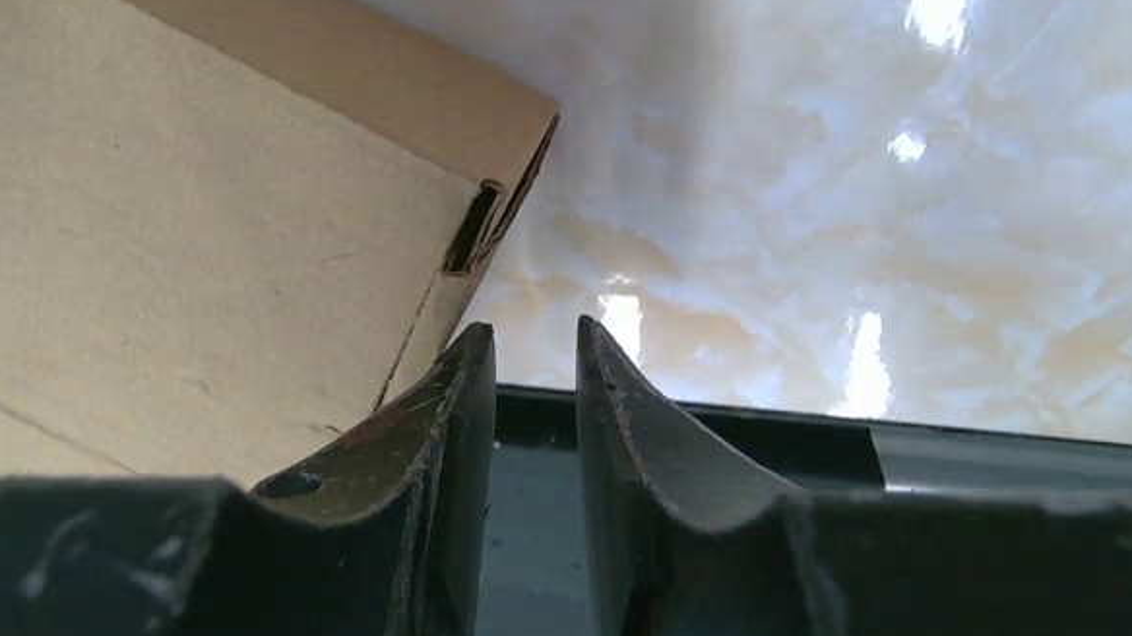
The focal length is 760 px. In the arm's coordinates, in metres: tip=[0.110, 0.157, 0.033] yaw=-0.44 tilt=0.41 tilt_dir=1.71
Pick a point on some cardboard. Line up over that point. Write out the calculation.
Cardboard: at (229, 194)
Going straight down, the gripper lands at: (565, 260)
Error right in the image ≈ -0.049 m
Error up in the image ≈ 0.032 m
Image right, in the arm's axes = (cos(yaw), sin(yaw)) = (cos(-0.44), sin(-0.44)) = (0.905, -0.426)
Image up, in the arm's axes = (-sin(yaw), cos(yaw)) = (0.426, 0.905)
Move = error right × image right + error up × image up = -0.049 × (0.905, -0.426) + 0.032 × (0.426, 0.905) = (-0.031, 0.050) m
Goal = tip + move = (0.110, 0.157) + (-0.031, 0.050) = (0.079, 0.207) m
Distance to move = √((-0.031)² + 0.050²) = 0.059 m
Lined up before the move (within 0.02 m)? 0.059 ≥ 0.02, so no
